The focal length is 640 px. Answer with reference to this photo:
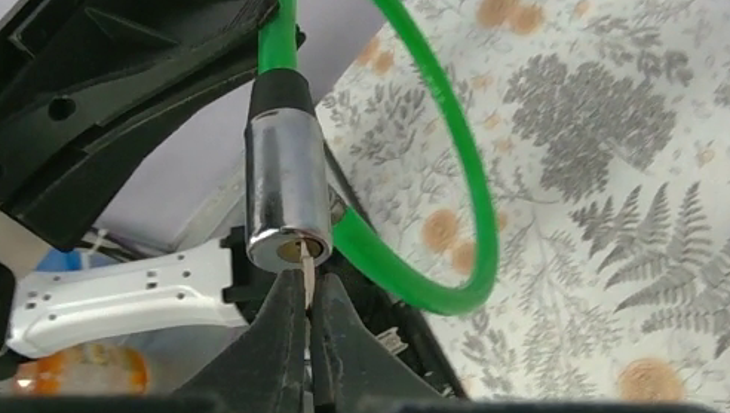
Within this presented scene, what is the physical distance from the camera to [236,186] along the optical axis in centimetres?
82.8

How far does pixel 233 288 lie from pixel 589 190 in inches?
11.05

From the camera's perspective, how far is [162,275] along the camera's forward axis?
1.662 ft

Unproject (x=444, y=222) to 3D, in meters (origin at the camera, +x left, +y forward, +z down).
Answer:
(-0.069, 0.579, 0.014)

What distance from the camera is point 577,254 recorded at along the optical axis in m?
0.485

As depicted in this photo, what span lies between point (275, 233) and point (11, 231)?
0.143m

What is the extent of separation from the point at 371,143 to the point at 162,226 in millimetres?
355

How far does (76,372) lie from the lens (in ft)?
2.449

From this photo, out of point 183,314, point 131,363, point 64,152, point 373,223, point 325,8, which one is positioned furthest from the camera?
point 131,363

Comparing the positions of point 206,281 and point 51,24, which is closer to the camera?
point 51,24

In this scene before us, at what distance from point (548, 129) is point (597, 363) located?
0.189 m

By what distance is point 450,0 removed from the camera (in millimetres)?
662

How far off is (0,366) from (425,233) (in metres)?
0.380

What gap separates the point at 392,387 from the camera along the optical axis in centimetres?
8.2

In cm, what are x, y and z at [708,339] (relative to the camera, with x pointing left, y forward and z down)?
(-21.1, 41.1, 8.2)

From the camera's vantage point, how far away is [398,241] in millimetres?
610

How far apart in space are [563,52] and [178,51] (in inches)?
16.36

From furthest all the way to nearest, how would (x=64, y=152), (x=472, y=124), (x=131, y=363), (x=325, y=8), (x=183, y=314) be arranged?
(x=131, y=363) > (x=325, y=8) > (x=472, y=124) > (x=183, y=314) > (x=64, y=152)

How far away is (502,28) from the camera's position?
0.601m

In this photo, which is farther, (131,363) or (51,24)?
(131,363)

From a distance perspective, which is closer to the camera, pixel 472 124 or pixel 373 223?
pixel 472 124

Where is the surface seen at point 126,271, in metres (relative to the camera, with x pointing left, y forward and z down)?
(0.196, 0.514, 0.053)

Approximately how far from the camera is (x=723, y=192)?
43.1 centimetres
